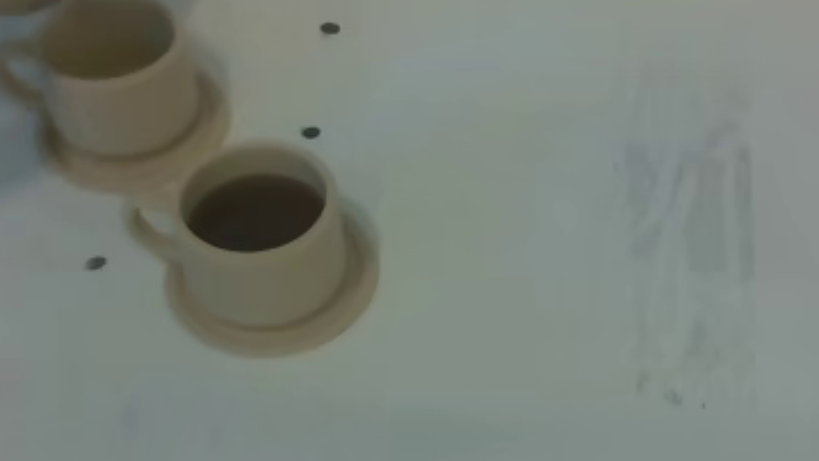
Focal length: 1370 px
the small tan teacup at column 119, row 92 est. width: 6 centimetres
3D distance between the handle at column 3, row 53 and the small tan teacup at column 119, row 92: 10 centimetres
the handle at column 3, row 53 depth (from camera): 59 centimetres
